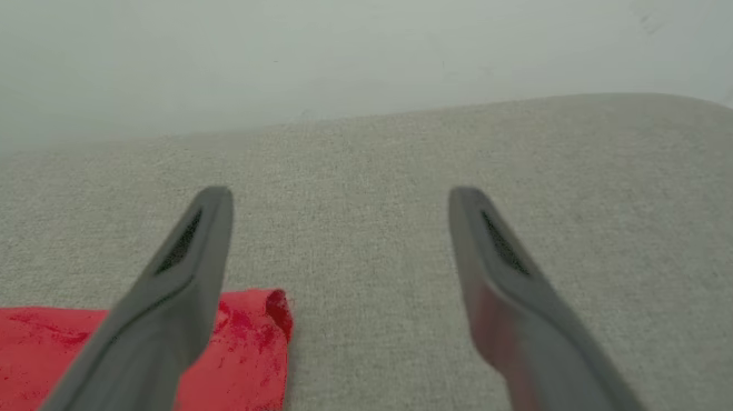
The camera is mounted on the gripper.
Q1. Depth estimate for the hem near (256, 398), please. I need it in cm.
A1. 20.6 centimeters.

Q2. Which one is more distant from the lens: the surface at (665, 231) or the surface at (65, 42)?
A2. The surface at (65, 42), by depth.

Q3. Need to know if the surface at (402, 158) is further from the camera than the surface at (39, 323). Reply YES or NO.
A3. YES.

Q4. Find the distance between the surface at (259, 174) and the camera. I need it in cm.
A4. Roughly 33.7 centimeters.

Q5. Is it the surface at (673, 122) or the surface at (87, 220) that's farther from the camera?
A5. The surface at (673, 122) is farther.

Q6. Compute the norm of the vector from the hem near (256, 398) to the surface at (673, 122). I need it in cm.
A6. It's about 32.5 centimeters.

